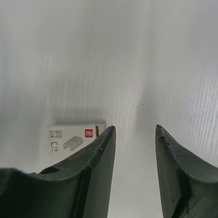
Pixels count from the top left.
From the wrist camera view, how far is the box at 75,137 from the fingertips?
Answer: Roughly 9.1 cm.
